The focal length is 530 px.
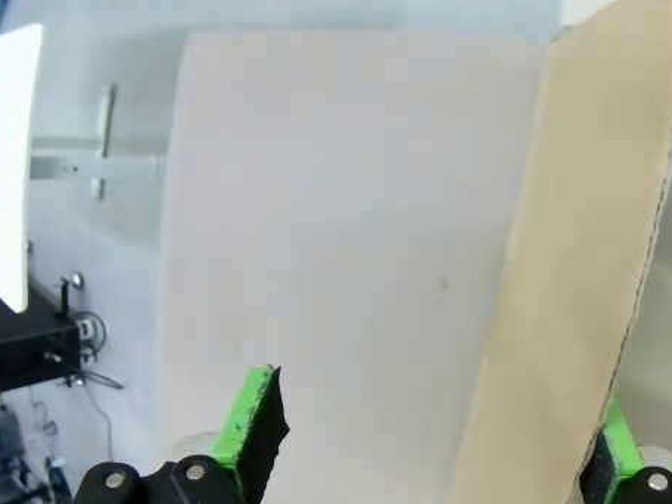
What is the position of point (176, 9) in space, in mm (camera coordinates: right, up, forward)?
(-574, 843, 1689)

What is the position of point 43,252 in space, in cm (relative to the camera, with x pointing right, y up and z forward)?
(-151.3, -0.3, 247.8)

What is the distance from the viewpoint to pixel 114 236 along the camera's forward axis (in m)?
2.04

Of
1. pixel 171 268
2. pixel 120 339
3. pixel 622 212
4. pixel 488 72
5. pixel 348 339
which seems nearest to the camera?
pixel 622 212

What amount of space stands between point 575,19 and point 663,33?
0.769 ft

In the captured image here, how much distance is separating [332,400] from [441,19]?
1.02m

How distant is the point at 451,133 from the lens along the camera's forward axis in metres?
0.35

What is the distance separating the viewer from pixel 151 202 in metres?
1.88

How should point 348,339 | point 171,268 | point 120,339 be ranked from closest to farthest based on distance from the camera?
point 348,339, point 171,268, point 120,339

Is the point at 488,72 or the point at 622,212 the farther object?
the point at 488,72

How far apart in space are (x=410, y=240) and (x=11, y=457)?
3.83 meters

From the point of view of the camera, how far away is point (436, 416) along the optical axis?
0.37 metres

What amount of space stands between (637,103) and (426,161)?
0.26 metres

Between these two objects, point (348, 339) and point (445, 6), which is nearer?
point (348, 339)

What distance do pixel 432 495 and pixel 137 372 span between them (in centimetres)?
187.3

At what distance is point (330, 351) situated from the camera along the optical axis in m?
0.42

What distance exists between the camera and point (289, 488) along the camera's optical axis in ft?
1.51

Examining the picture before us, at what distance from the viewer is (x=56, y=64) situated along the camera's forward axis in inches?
88.47

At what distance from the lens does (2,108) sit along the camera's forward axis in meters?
0.96

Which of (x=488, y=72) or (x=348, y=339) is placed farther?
(x=348, y=339)

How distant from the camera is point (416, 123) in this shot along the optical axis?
1.184 feet

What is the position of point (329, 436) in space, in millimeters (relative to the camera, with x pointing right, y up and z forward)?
(-7, -154, 429)

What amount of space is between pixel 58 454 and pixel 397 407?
117.69 inches
